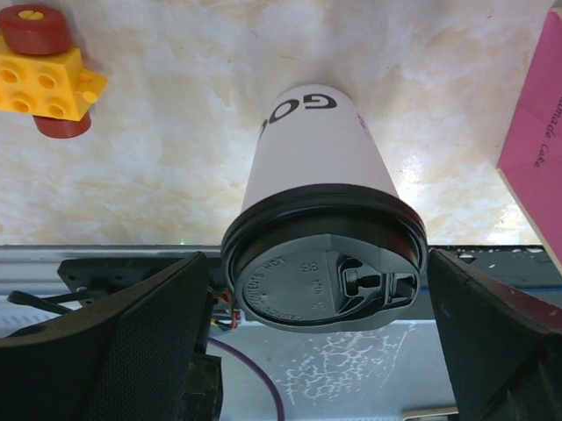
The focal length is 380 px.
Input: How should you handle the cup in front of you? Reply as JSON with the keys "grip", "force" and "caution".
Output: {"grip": "around the sides of the body", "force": "gentle", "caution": "keep it upright in case there is liquid inside"}
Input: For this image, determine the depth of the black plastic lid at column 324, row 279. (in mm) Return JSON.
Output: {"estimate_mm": 158}
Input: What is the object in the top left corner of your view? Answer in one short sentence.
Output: It is a yellow toy building-brick piece with dark red round parts attached.
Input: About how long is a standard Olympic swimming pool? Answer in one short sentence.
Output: A standard Olympic swimming pool is 50 metres long.
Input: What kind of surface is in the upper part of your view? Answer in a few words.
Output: A cream, marble-patterned surface
